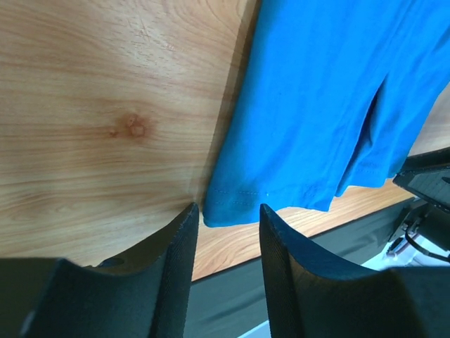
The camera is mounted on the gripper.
Question: How far ahead along the tool axis is the blue cloth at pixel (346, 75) from the TCP (centimetres)?
Answer: 6.0

